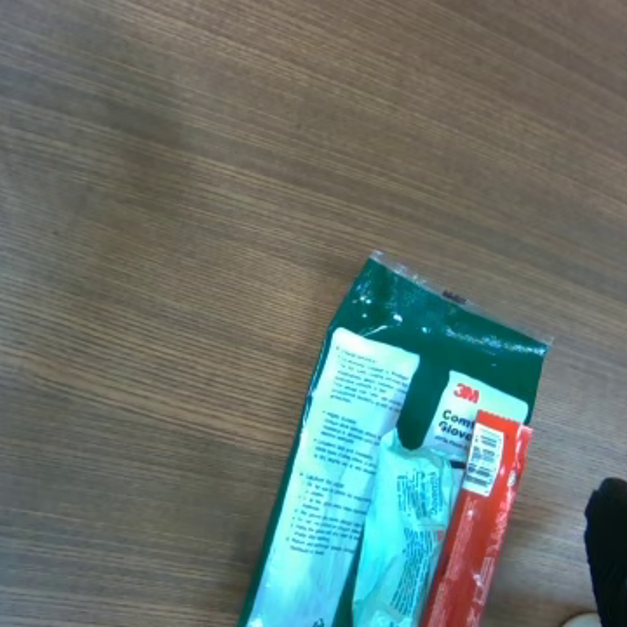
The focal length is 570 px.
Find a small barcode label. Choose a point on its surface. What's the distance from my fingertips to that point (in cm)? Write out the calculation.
Where the fingertips would meet: at (287, 515), depth ≈ 9.5 cm
Small barcode label: at (486, 451), depth ≈ 27.9 cm
Forward = object depth - fingertip depth = 27.9 - 9.5 = 18.4 cm
Right of the fingertips ≈ 9.7 cm
Down from the fingertips ≈ 3.4 cm
Distance = sqrt(forward^2 + right^2 + down^2) = sqrt(18.4^2 + 9.7^2 + 3.4^2) = 21.1 cm
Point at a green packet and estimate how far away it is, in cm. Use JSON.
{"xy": [424, 364], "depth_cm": 31.3}
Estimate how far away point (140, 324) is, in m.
0.286
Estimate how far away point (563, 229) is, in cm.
36.2
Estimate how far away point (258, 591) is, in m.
0.277
